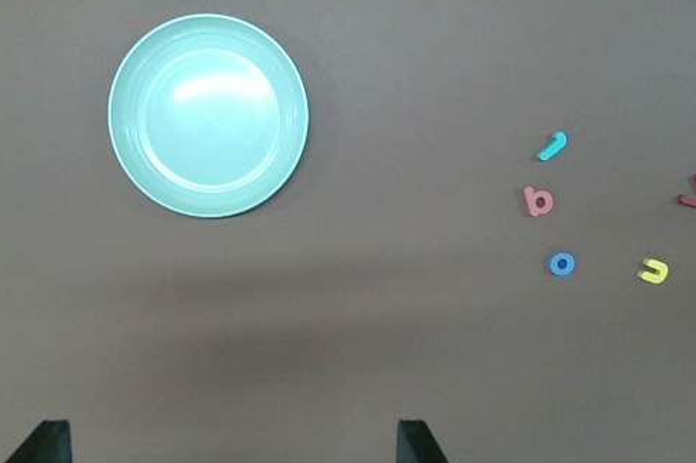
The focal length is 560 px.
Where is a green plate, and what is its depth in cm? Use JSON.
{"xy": [206, 92], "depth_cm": 55.8}
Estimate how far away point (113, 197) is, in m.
0.580
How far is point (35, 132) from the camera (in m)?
0.571
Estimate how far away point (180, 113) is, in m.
0.561
